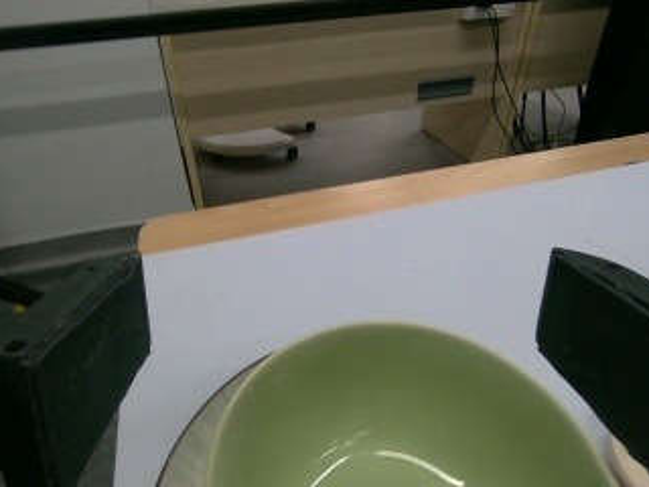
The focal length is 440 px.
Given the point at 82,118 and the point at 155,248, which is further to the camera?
the point at 82,118

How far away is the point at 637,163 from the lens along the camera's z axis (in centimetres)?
47.3

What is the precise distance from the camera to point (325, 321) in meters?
0.286

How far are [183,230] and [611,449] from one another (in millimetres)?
350

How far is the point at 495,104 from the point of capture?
5.177 feet

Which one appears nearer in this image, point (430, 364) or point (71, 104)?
point (430, 364)

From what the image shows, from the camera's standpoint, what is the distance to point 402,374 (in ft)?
0.621

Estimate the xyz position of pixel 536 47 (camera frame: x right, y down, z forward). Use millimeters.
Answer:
(697, -646, 1491)

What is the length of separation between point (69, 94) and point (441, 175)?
1.029 metres

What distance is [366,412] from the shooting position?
195 millimetres

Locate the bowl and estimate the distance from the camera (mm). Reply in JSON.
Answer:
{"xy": [404, 416], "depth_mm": 196}

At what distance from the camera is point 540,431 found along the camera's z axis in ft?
0.527

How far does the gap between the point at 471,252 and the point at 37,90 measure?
1165 millimetres

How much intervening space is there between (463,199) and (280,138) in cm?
147.0

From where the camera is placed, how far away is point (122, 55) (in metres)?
1.081

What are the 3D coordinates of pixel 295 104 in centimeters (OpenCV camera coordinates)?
(-9.2, -42.5, 134.3)

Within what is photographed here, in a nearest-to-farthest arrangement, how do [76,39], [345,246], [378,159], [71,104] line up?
[345,246]
[76,39]
[71,104]
[378,159]

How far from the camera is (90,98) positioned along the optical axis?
110.9cm
